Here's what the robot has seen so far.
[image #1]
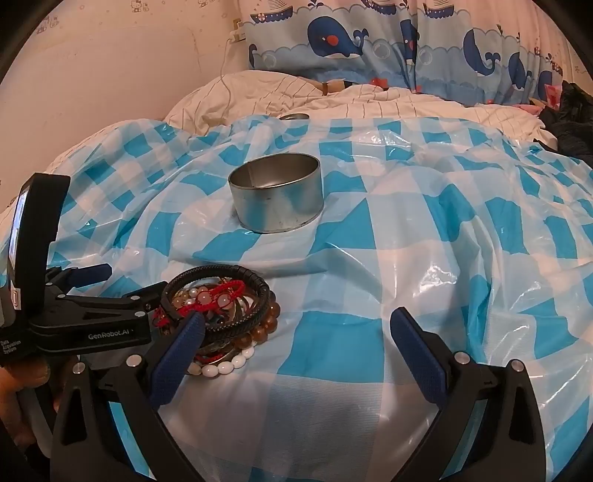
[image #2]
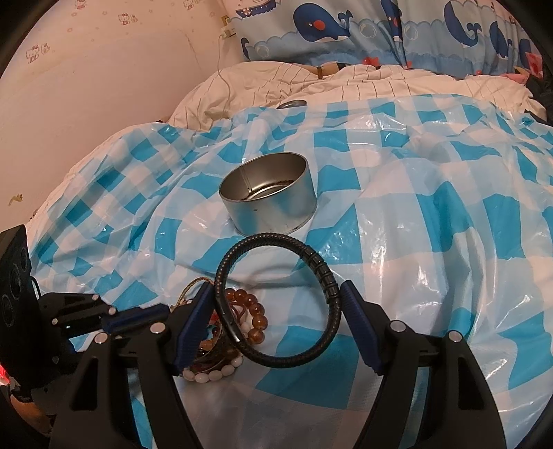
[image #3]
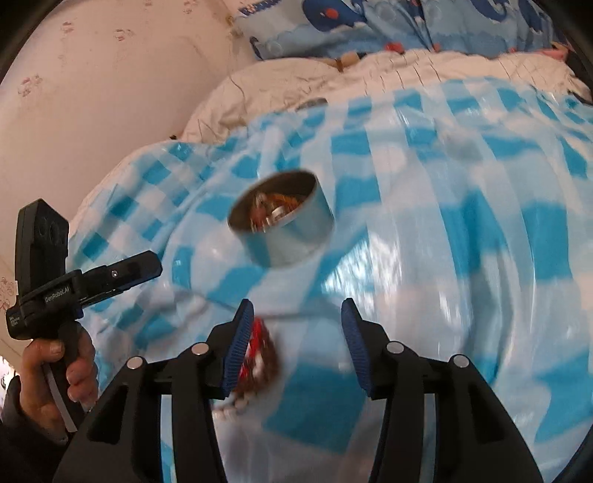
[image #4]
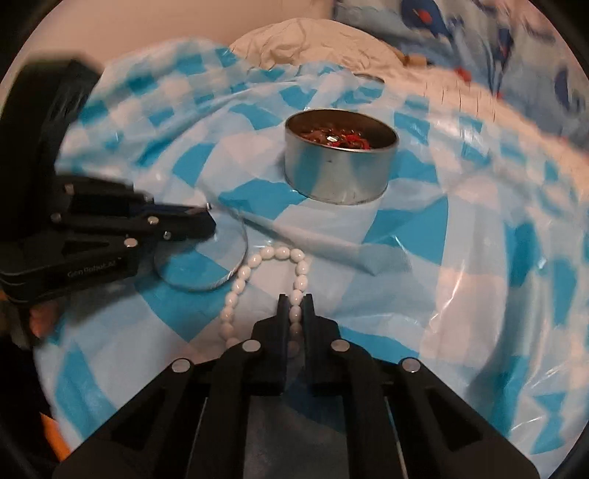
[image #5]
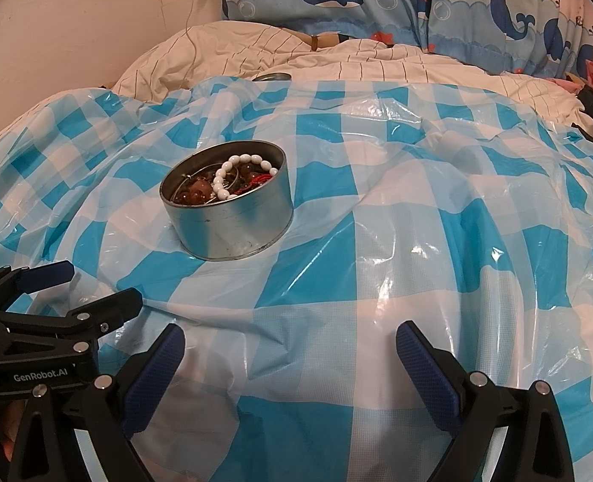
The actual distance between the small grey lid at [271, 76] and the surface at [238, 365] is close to 25.6 inches.
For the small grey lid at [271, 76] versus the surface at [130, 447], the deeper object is the small grey lid at [271, 76].
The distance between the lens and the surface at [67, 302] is 6.5 inches.
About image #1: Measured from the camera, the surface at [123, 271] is 8.4 inches away.
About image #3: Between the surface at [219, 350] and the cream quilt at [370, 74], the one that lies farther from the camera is the cream quilt at [370, 74].
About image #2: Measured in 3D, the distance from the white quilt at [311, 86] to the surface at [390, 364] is 32.8 inches.
